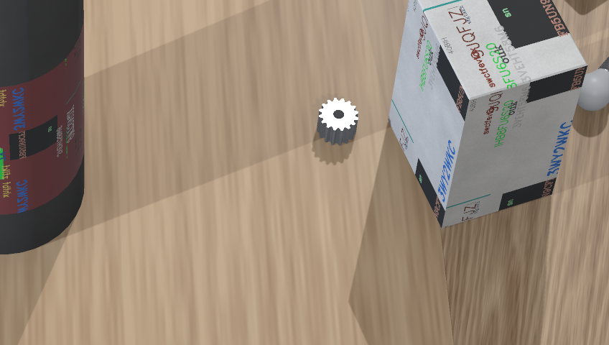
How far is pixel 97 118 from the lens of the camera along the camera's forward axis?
55.88 inches

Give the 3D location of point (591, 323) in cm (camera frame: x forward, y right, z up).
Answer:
(136.9, 15.4, -8.1)

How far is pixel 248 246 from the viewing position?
138.1cm

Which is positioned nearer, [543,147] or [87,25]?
[543,147]

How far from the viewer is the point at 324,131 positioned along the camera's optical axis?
1418 mm

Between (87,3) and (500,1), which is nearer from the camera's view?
(500,1)

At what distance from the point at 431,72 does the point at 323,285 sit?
0.427 ft

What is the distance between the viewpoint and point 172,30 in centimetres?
145.6

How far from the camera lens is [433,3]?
1.32m

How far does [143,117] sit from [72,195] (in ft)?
0.27

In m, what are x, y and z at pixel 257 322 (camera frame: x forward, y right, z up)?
(1.355, -0.025, -0.079)

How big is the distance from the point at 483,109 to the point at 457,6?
0.06m

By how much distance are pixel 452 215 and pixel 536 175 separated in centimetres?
5.0

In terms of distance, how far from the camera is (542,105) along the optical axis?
1.33 meters

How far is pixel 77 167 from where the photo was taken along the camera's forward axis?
1348 mm

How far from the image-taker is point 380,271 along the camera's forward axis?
4.521 ft

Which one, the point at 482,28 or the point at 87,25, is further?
the point at 87,25
